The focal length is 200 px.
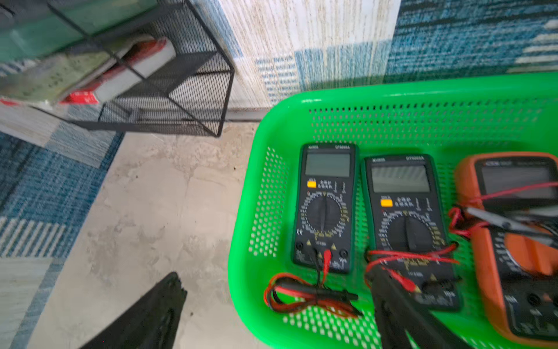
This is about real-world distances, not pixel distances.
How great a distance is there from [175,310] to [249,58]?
331 millimetres

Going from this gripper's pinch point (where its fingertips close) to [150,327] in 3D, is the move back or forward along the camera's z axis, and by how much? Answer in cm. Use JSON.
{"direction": "back", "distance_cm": 2.2}

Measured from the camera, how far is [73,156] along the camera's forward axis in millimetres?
474

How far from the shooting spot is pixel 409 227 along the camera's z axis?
225 mm

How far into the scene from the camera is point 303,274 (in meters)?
0.257

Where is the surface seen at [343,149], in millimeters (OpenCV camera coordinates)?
(101, -32, 290)

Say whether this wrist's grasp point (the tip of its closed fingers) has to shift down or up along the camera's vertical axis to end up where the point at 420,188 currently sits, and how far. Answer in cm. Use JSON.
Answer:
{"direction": "up", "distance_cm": 3.3}

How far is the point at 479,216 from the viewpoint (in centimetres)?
19.7

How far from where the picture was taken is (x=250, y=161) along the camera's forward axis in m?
0.251

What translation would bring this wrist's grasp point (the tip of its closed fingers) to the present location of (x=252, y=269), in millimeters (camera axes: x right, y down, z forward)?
(-26, 52, 128)

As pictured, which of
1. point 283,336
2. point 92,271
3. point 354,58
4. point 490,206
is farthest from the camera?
point 92,271

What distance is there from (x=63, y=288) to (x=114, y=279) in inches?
5.28

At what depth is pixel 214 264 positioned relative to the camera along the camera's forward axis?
33.0 cm

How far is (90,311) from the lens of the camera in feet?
1.195

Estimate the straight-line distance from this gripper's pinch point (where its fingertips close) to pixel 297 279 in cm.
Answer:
13.8

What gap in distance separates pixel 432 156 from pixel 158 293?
33.9cm

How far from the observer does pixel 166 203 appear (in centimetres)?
40.0

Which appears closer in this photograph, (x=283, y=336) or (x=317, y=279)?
(x=283, y=336)

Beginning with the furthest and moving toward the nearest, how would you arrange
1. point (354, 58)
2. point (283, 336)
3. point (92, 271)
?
point (92, 271)
point (354, 58)
point (283, 336)

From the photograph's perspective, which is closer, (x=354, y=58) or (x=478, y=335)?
(x=478, y=335)

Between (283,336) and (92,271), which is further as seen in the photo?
(92,271)

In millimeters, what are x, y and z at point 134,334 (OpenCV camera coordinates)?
(-47, 50, 65)

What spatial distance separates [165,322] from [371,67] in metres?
0.348

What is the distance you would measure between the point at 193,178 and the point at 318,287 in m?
0.304

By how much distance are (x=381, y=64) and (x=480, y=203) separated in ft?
0.663

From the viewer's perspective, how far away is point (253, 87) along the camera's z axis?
38.0cm

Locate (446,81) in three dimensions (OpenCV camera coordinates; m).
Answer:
(0.187, -0.093, 0.212)
